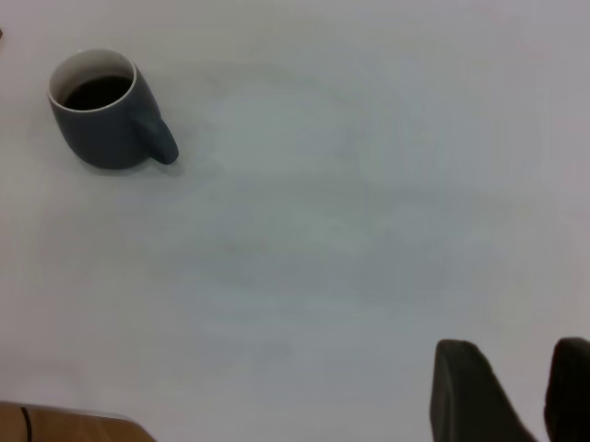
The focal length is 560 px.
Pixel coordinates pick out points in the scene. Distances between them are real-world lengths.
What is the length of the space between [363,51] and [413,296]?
11.85 inches

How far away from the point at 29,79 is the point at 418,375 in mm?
511

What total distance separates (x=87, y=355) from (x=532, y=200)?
438 mm

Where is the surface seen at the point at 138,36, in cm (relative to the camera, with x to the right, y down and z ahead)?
(-17.5, -22.0, 65.5)

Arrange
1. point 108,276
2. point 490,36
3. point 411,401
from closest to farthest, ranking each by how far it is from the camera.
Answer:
point 411,401 → point 108,276 → point 490,36

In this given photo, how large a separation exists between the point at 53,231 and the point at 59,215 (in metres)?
0.018

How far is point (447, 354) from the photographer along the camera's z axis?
115mm

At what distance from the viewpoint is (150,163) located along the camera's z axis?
57.3 cm

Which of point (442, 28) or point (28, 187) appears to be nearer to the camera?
point (28, 187)

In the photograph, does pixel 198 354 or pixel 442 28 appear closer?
pixel 198 354

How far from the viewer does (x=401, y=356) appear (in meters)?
0.480

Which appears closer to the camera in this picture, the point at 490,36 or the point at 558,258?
the point at 558,258

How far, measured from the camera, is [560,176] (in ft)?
1.861

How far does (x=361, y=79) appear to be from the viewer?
0.626 metres

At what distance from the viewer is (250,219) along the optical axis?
54.2 centimetres

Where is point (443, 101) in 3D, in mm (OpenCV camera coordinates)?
(167, -135, 612)

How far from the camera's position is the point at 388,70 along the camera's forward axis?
63.3 centimetres

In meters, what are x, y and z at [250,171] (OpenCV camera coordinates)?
(-0.040, -0.055, 0.568)

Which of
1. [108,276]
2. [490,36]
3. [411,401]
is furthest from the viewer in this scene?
[490,36]

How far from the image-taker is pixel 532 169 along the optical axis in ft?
1.872

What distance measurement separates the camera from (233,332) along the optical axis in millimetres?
489

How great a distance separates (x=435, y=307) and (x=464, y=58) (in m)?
0.306

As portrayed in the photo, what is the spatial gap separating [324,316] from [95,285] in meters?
0.209
